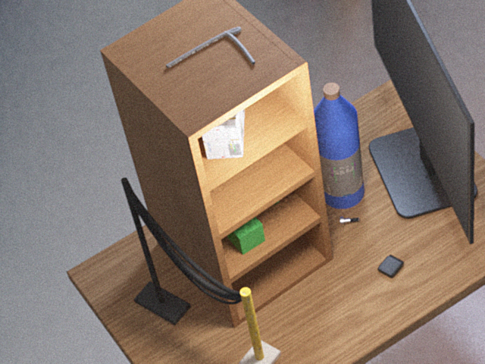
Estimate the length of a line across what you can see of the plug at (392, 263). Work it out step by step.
True size ≈ 4.2 cm
Edge pixels: (384, 274), (397, 258)
Size in the image = √((397 − 384)² + (274 − 258)²) = 21 px
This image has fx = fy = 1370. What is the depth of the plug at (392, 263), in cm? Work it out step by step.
Depth = focal length × true size / size in the image = 1370 × 4.2 / 21 = 274.0 cm
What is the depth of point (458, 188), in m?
2.500
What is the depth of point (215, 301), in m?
2.628
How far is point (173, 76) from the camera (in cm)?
227.4
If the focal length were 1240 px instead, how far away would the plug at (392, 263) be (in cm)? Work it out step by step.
Depth = focal length × true size / size in the image = 1240 × 4.2 / 21 = 248.0 cm
